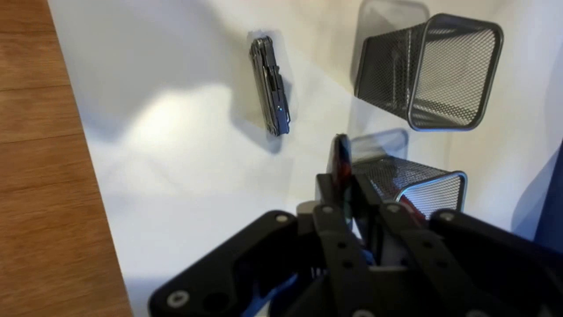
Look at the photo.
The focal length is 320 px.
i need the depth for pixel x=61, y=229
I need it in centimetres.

101.6 centimetres from the camera.

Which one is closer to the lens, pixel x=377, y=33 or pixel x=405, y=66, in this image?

Pixel x=405, y=66, I think.

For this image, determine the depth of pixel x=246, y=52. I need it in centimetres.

The depth is 32.3 centimetres.

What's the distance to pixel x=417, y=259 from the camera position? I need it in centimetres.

The camera is 9.1 centimetres from pixel x=417, y=259.

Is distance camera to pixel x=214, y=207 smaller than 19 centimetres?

No

